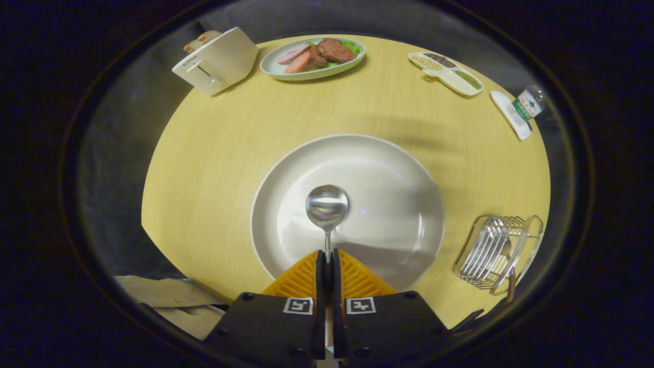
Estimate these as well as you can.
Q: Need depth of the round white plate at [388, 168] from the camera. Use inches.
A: It's 6.9in away.
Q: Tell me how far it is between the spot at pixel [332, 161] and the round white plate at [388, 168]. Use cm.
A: Close to 6.3cm.
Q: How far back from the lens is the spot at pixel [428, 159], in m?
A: Around 0.184m.
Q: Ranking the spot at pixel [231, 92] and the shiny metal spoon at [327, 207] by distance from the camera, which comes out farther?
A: The spot at pixel [231, 92].
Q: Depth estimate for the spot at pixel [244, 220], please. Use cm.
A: It's about 20.4cm away.
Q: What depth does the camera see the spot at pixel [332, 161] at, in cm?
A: Somewhere near 18.6cm.
